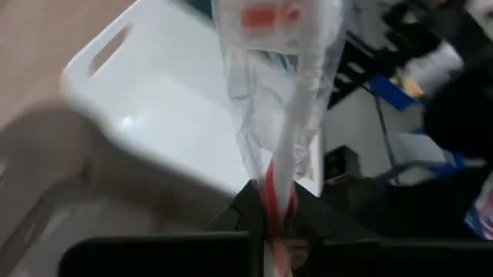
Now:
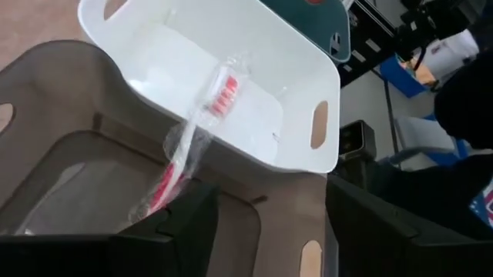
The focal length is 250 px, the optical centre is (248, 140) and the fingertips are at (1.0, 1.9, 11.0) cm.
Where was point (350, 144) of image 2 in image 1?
[336, 169]
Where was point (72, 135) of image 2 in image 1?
[61, 181]
